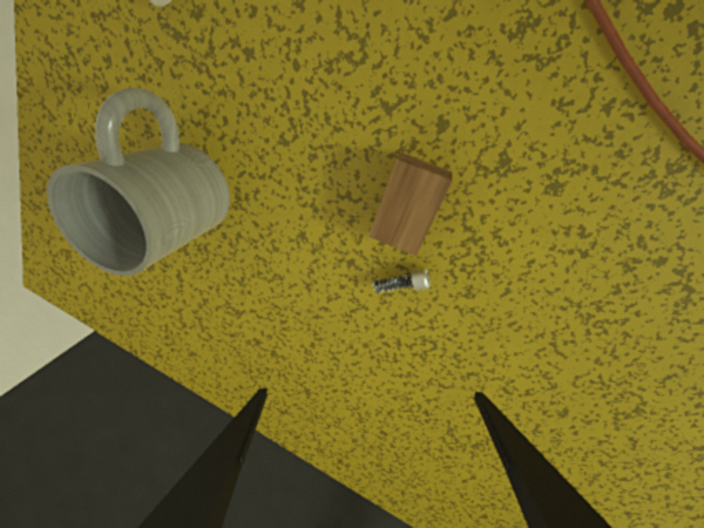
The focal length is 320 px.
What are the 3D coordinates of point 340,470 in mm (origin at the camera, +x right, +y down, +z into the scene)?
(-14, 243, 380)

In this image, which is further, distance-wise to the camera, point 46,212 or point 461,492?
point 461,492

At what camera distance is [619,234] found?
190 millimetres

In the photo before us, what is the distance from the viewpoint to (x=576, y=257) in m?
0.202

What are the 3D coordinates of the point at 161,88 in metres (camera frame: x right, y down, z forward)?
(-0.127, -0.117, 0.216)

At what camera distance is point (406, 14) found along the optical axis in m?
0.166

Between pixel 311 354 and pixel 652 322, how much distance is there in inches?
9.94

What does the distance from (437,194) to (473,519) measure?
1.239 feet

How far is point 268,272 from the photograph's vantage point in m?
0.267

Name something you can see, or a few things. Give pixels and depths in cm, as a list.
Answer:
- block [410,204]: 18.8 cm
- mug [149,182]: 18.1 cm
- bolt [404,281]: 22.7 cm

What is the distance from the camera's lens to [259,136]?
0.215 metres

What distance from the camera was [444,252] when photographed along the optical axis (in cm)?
22.1

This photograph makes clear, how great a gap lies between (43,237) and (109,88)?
186 mm

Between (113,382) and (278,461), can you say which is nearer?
(113,382)

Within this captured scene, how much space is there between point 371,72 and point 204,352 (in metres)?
0.303

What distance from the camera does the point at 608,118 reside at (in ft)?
0.544

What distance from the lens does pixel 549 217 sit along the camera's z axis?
19.5cm

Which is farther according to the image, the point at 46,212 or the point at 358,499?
the point at 358,499
